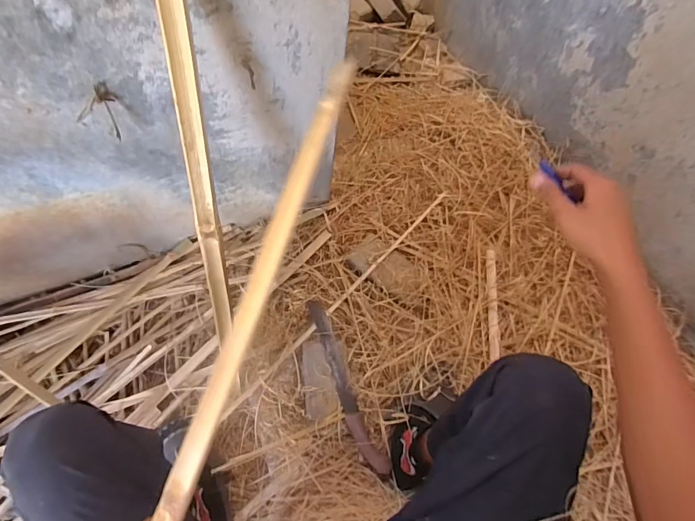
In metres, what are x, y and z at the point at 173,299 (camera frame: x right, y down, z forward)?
(-0.437, 0.097, 0.997)

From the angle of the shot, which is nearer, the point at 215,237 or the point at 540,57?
the point at 215,237

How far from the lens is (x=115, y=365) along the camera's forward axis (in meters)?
0.905

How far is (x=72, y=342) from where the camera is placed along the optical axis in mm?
889

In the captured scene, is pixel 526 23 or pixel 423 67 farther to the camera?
pixel 423 67

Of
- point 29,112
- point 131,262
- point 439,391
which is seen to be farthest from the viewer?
point 131,262

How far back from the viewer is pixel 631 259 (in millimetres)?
437

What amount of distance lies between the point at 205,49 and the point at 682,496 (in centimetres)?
78.5

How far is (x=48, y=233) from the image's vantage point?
826 mm

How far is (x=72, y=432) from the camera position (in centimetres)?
42.5

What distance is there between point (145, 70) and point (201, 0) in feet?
0.460

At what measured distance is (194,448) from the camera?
1.264 feet

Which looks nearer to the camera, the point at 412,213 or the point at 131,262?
the point at 131,262

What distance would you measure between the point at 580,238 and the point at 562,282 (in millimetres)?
661

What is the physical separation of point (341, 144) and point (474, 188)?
0.430m

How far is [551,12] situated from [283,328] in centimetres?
107.8

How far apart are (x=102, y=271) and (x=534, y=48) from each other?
1.315 m

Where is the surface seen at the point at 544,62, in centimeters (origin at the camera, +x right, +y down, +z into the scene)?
(54.0, -55.2, 121.2)

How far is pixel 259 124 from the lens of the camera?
2.668 feet

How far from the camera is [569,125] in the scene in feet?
3.935

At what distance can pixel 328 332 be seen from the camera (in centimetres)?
98.2

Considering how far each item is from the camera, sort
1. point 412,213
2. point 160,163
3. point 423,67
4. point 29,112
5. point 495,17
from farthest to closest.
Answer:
1. point 423,67
2. point 495,17
3. point 412,213
4. point 160,163
5. point 29,112

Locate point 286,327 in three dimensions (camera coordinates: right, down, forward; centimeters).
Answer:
(-15.4, 16.5, 100.1)
